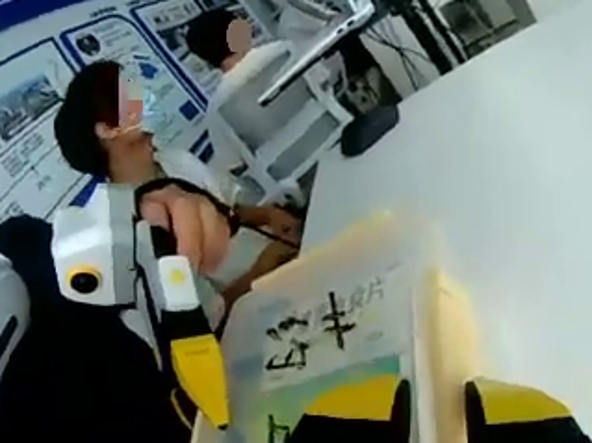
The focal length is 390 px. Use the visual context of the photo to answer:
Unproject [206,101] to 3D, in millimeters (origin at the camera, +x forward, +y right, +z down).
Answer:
(2594, -656, -798)

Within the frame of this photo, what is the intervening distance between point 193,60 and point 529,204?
2.83 m

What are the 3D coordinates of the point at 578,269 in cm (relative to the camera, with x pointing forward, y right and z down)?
(18.5, 16.2, 3.1)

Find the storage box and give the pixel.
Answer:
(360, 275)

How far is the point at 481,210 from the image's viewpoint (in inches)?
11.17

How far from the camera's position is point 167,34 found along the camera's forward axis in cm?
250.7

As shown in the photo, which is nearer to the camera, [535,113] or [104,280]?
[104,280]

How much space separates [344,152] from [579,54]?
0.34 meters

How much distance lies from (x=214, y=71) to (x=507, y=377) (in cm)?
300.5

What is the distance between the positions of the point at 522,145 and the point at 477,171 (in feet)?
0.15

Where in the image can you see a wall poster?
[25, 89]

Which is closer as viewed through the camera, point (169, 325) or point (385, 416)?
point (385, 416)

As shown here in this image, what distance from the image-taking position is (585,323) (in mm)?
161

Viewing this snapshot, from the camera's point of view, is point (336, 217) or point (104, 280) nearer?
point (104, 280)

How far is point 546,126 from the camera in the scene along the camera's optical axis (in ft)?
0.95

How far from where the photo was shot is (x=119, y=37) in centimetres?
206.4

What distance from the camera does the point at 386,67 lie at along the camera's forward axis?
173.6cm

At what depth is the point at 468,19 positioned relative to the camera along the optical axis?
2.18 meters

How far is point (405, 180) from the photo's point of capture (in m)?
0.40

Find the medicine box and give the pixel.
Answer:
(331, 341)
